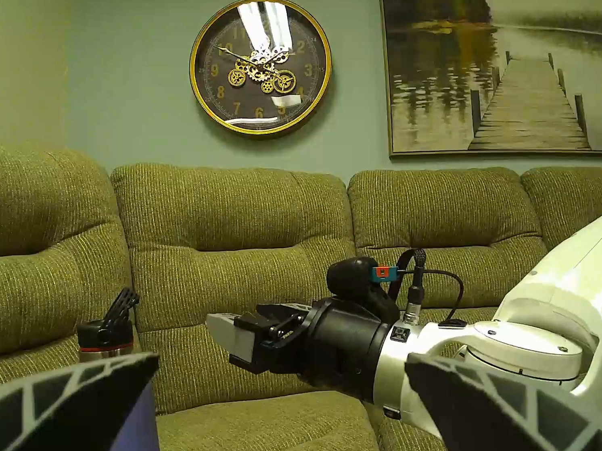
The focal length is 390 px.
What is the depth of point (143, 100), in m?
1.708
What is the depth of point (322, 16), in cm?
161.1
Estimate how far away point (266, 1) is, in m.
1.552
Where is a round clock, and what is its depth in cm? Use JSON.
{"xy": [260, 56], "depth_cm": 160.7}
